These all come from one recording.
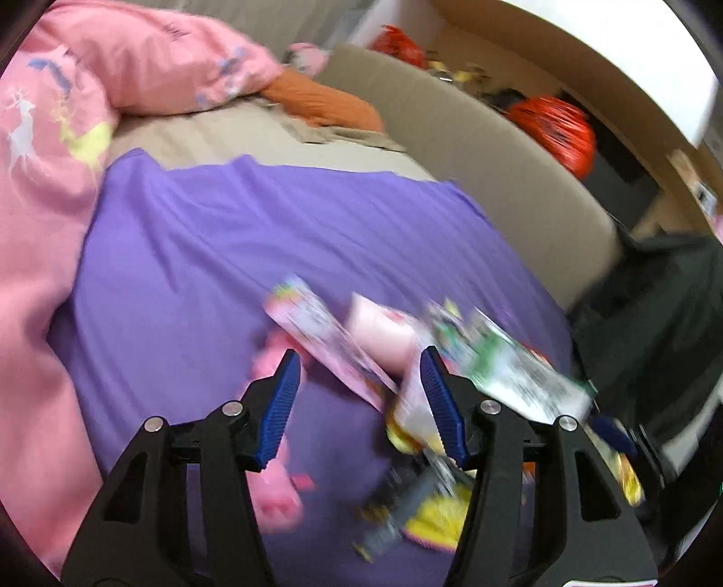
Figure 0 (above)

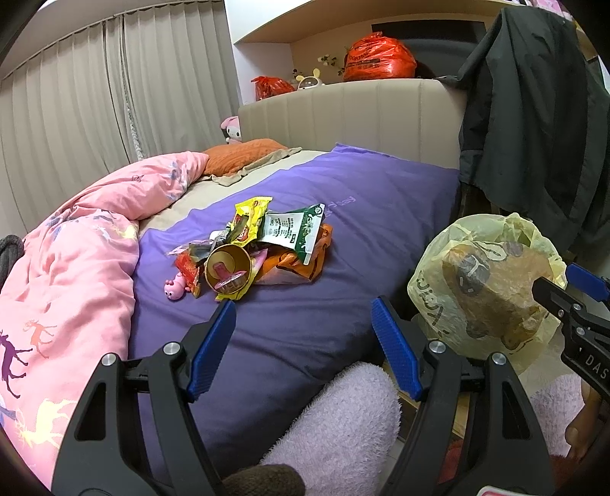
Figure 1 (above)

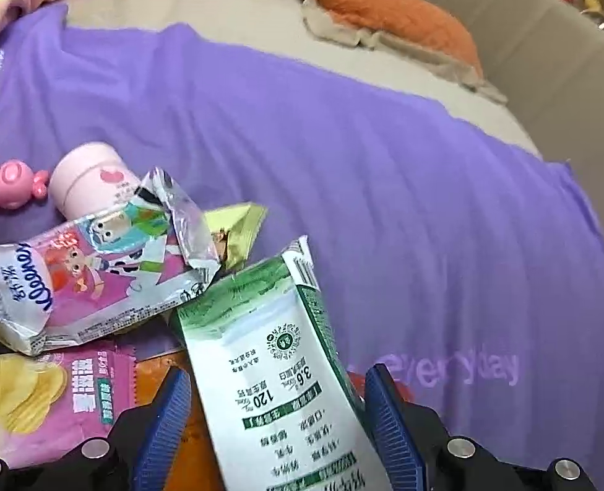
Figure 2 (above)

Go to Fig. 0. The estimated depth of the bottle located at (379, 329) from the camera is twenty-one centimetres.
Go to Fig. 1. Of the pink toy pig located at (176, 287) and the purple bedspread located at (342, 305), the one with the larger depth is the pink toy pig.
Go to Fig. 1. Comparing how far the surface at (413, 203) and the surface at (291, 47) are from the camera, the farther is the surface at (291, 47).
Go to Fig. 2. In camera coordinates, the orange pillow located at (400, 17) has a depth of sixty centimetres.
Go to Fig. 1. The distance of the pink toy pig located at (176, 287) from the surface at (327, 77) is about one hundred seventy-six centimetres.
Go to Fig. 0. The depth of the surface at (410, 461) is fifteen centimetres.
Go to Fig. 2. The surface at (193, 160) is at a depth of twenty-six centimetres.
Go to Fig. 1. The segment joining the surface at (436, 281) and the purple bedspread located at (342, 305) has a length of thirteen centimetres.
